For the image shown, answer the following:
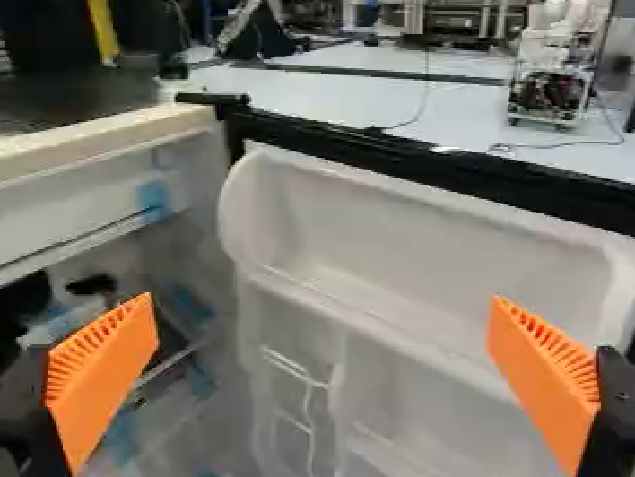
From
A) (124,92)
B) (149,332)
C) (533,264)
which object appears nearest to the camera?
(149,332)

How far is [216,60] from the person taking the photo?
17.402ft

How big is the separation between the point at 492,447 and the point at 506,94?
4.211 meters

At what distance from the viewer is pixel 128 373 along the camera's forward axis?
164 mm

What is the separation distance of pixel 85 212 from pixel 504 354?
1.657 feet

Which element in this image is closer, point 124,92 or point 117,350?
point 117,350

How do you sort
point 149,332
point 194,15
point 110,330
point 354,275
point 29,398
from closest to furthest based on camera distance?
point 29,398, point 110,330, point 149,332, point 354,275, point 194,15

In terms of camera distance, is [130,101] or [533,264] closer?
[533,264]

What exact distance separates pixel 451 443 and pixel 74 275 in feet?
2.362

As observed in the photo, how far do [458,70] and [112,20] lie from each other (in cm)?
380.1

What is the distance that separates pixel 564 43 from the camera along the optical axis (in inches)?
106.20

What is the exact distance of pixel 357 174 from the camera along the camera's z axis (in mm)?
398

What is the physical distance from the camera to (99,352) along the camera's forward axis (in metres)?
0.143

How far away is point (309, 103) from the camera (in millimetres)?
3666

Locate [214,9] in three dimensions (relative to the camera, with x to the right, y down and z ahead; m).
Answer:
(-1.502, -3.336, 6.054)

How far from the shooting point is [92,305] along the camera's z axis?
31.07 inches

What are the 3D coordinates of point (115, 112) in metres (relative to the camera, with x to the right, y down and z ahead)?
(-0.226, -0.142, 0.474)

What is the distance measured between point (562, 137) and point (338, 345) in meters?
3.033

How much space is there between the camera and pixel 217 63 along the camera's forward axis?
205.59 inches

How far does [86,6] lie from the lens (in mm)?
3285

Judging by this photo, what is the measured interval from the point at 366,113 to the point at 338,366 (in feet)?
10.310

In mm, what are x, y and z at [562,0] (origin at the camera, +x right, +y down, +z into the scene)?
(1474, -1427, 2439)

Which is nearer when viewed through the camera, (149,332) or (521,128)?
(149,332)
